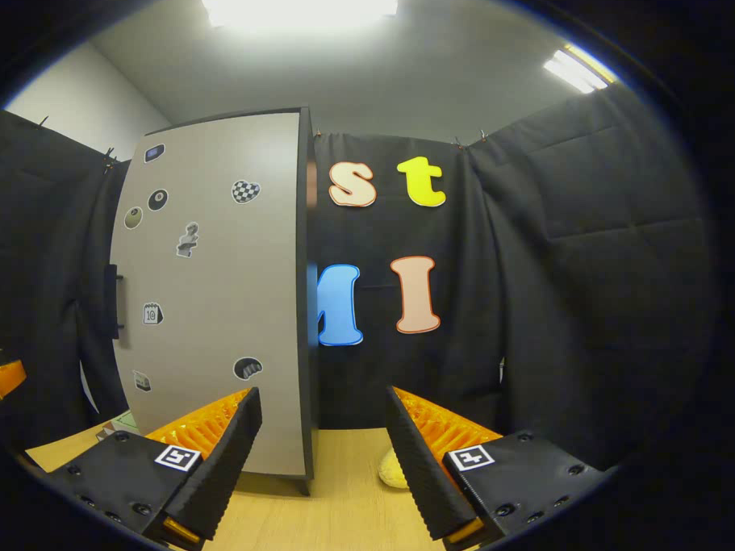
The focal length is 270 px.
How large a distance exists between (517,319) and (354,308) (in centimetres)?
57.0

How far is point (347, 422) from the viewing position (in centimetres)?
80.9

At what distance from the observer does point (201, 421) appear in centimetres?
8.7

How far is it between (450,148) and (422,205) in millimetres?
393

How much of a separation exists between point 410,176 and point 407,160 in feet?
0.31

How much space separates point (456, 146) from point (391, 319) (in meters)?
0.93

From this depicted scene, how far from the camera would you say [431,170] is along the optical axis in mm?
997

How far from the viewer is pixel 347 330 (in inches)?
35.26

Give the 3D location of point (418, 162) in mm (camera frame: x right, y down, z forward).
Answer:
(236, -546, 1003)

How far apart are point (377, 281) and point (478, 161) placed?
71.0 centimetres

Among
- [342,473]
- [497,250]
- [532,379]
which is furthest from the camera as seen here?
[497,250]

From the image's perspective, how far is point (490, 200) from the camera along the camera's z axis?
0.87m

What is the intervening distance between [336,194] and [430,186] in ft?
1.28

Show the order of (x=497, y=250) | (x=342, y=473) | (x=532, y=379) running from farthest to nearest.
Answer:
1. (x=497, y=250)
2. (x=532, y=379)
3. (x=342, y=473)

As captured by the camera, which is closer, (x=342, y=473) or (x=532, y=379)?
(x=342, y=473)

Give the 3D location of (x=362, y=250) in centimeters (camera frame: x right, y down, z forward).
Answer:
(-1.6, -10.3, 93.4)

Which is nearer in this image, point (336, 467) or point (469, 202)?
point (336, 467)

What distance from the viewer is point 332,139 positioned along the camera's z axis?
0.99 m

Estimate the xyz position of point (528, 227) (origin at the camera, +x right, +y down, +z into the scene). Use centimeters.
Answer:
(53.5, -17.7, 71.8)

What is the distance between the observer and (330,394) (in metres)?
0.87

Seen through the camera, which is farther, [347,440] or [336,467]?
[347,440]

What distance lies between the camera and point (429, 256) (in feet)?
3.10

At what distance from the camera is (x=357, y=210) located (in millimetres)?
952
